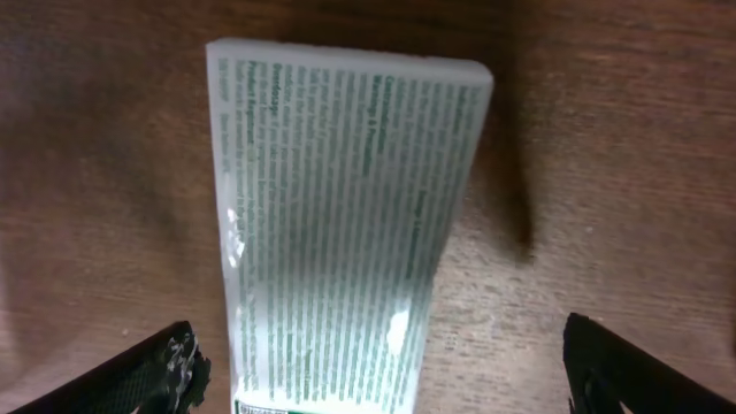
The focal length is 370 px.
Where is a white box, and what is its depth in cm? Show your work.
Pixel: (344, 230)
Edges: (219, 225), (450, 225)
Size in the image = 450 - 219 = 231 px
True size ≈ 4.6 cm
Depth = focal length * true size / size in the image = 370 * 4.6 / 231 = 7.4 cm
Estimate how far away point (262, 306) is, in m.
0.08
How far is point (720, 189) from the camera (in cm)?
10.1
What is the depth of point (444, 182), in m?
0.07
